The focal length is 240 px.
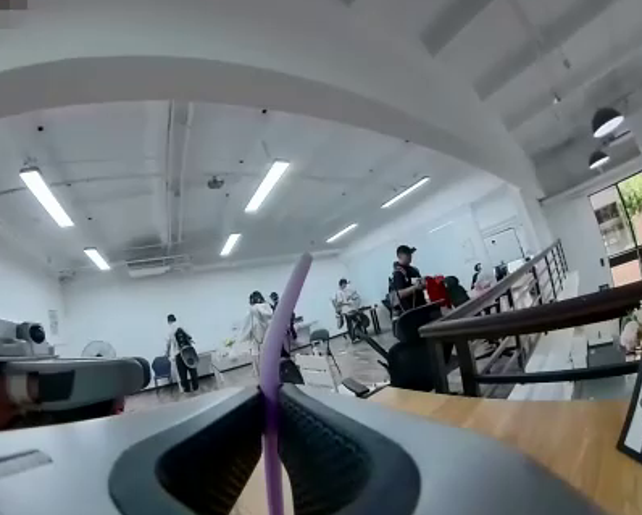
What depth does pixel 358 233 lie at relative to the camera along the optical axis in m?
6.616

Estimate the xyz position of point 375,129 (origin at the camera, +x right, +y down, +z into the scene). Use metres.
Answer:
(0.366, -0.819, 1.498)

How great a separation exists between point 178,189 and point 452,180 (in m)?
5.566

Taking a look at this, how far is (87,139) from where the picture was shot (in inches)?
70.48

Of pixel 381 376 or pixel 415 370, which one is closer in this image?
pixel 415 370

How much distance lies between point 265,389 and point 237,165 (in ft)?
13.118

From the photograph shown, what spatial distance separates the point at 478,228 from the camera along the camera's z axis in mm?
4933

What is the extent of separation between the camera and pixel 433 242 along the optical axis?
5.751 m

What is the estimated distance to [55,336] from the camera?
310.8 cm

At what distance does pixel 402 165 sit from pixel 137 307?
687.2 centimetres

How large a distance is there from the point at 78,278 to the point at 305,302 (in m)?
5.618

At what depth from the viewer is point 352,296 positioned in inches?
236.23

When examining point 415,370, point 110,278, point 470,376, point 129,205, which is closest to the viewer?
point 470,376

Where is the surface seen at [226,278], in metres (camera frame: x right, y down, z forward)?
(-2.284, 0.506, 5.599)

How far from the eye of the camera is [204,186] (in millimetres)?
3704

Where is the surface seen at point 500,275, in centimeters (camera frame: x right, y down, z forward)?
(385.2, 33.7, 475.3)

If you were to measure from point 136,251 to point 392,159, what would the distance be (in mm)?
6072

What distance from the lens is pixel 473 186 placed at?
4895mm

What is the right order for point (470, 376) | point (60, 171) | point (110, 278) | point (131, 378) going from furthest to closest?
point (110, 278)
point (60, 171)
point (470, 376)
point (131, 378)

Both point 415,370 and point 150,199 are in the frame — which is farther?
point 150,199

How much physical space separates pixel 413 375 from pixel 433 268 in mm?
5069

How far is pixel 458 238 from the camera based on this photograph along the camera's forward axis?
17.296 ft

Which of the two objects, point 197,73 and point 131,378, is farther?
point 197,73
